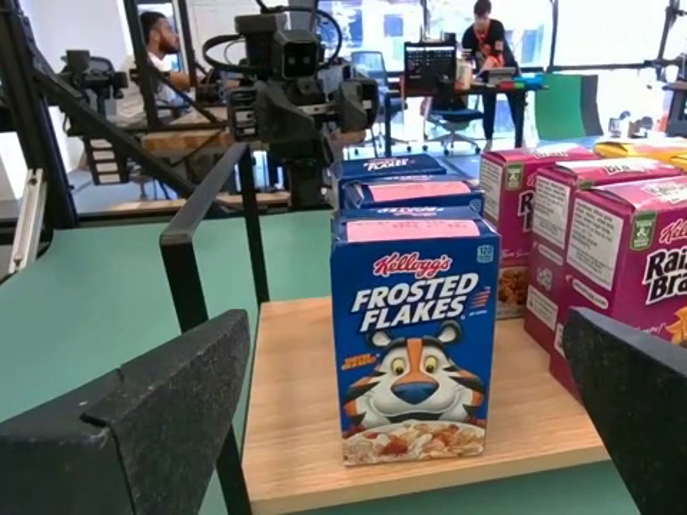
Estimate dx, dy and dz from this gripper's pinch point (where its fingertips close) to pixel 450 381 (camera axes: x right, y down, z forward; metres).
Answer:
(0.032, 0.039, 0.105)

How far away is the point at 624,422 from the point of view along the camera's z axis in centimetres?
8.3

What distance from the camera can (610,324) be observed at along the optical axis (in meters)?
0.091

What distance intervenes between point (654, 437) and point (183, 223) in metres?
0.162

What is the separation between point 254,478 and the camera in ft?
0.755

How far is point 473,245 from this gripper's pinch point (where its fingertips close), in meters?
0.092

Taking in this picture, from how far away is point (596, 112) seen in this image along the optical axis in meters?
3.111

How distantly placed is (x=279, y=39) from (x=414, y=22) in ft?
9.588

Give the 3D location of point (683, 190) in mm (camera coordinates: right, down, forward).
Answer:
(165, -32, 214)

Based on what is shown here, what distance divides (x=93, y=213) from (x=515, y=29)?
3.170 m

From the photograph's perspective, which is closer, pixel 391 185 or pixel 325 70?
pixel 391 185

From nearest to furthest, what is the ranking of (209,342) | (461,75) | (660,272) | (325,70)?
(209,342), (660,272), (325,70), (461,75)

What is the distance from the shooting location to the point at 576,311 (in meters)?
0.101

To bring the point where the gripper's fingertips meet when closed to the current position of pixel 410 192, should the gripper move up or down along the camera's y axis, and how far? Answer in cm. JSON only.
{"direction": "up", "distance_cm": 5.3}

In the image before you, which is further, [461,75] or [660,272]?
[461,75]

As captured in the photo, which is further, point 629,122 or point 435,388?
point 629,122

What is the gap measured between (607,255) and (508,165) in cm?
10.3

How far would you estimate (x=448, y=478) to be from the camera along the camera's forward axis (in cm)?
22.8

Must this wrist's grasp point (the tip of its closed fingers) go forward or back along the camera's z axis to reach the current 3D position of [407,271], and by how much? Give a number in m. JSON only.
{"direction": "forward", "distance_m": 0.086}

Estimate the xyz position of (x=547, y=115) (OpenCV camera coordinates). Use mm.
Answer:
(1403, -979, 3101)

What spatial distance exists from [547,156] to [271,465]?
0.821 ft

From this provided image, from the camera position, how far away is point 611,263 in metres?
0.215

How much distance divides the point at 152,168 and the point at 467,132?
2.786 meters

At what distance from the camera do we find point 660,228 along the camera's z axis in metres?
0.205

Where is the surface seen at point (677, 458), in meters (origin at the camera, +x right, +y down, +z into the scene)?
(0.054, 0.032, 0.071)

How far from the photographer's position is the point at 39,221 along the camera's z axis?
1.996 feet

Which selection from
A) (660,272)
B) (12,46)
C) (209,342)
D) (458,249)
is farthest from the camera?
(12,46)
